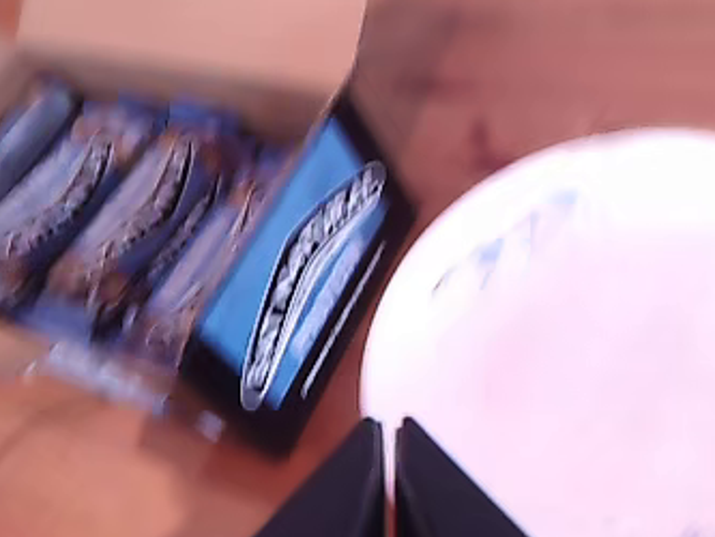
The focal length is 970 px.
Tell me the distance from the viewpoint to the plate seen at 649,366.
1. 0.237 m
2. 0.367 m
Answer:
2
Which sits further from the lens, point 381,467 or point 630,381?
1. point 630,381
2. point 381,467
Answer:
1
What is the Euclidean distance between the plate seen at 649,366 and point 630,381 (m)?
Answer:
0.009 m.
Determine the distance from point 123,110 to point 458,239.
1. 0.116 m
2. 0.204 m
Answer:
2
